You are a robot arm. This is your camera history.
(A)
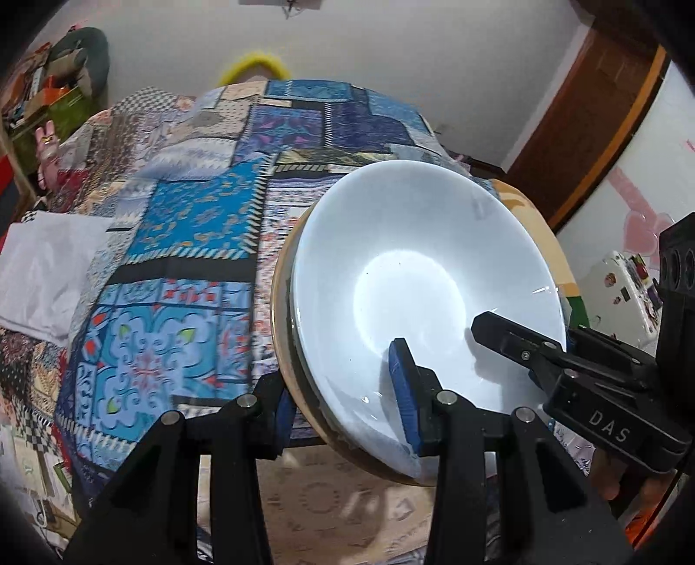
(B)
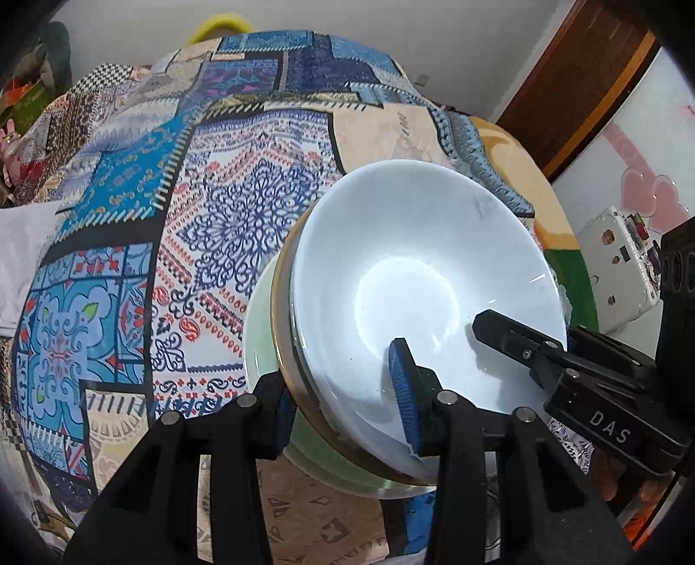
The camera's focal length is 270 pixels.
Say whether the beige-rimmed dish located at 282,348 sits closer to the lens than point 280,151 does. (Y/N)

Y

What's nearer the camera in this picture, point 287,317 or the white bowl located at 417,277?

point 287,317

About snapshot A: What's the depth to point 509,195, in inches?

17.3

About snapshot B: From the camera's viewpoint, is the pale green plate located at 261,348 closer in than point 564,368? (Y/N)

N

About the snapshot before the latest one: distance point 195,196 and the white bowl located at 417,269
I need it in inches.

11.2

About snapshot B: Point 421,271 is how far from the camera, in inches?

5.8

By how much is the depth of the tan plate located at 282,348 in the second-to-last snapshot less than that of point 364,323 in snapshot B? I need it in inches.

1.5

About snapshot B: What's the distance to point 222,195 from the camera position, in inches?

8.0

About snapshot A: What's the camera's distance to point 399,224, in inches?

5.6

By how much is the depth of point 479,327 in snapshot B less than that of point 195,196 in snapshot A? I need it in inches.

5.9

